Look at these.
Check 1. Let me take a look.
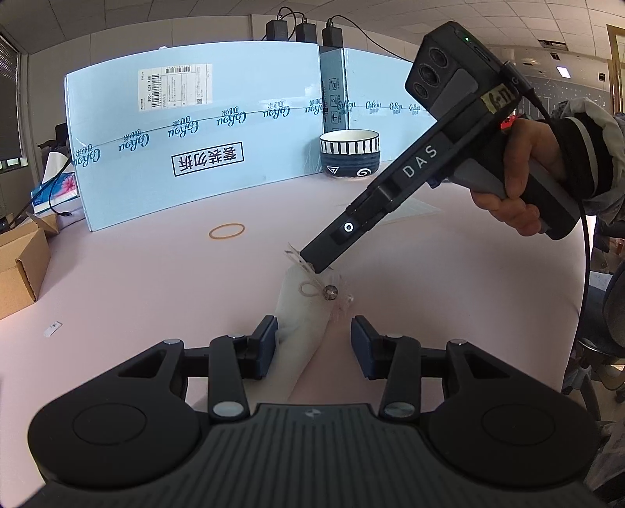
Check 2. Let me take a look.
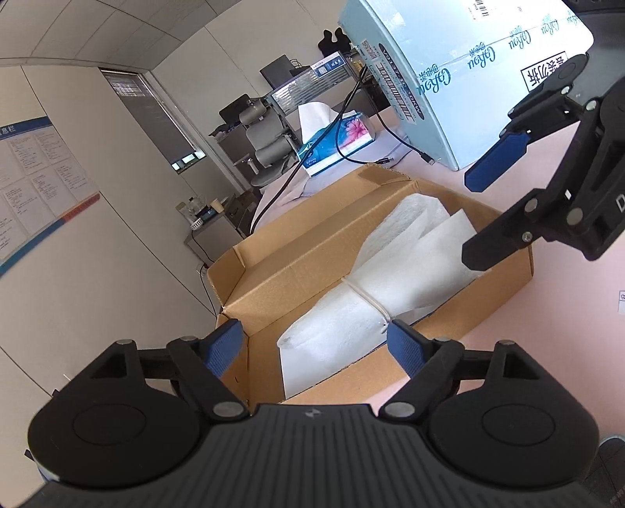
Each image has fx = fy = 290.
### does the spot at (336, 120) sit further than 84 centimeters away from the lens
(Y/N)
N

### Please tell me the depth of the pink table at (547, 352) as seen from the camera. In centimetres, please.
13.3 centimeters

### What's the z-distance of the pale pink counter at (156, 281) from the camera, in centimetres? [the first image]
24.0 centimeters

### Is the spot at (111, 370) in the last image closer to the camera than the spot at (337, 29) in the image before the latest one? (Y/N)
Y

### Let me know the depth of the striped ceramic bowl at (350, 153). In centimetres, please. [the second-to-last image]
48.5 centimeters

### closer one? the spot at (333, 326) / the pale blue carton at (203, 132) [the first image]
The spot at (333, 326)

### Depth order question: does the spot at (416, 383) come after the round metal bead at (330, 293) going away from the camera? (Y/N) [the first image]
N

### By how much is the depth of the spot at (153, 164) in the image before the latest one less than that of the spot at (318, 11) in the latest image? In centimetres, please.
250.9 centimeters

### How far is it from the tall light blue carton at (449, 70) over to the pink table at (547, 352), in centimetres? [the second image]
32.8 centimeters

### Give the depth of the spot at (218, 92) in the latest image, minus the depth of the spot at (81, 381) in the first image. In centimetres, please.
327.5 centimeters

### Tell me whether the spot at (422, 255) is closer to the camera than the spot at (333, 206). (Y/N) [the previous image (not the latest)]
Y

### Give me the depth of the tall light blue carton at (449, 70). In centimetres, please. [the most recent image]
28.3 centimeters

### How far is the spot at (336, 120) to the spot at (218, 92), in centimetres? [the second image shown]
373.0 centimeters

